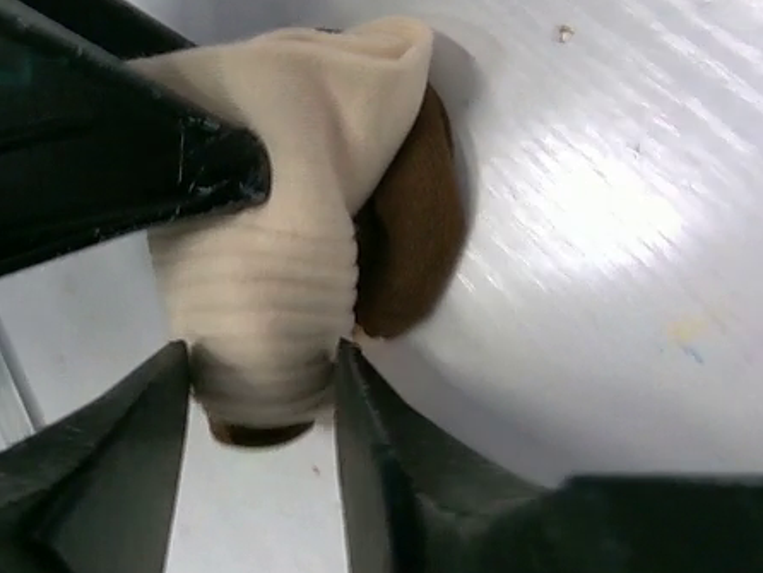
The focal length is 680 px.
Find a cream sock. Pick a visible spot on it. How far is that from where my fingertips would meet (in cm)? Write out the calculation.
Where the fingertips would meet: at (260, 360), depth ≈ 14.9 cm
Cream sock: at (257, 281), depth ≈ 13.7 cm
Ahead = object depth - fingertip depth = 13.7 - 14.9 = -1.2 cm
Right of the fingertips ≈ 0.0 cm
Down from the fingertips ≈ -1.8 cm
Total distance = √(ahead² + right² + down²) = √((-1.2)² + 0.0² + (-1.8)²) = 2.2 cm
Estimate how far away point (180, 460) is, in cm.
14.4
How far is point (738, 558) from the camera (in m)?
0.03
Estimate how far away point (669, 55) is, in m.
0.11
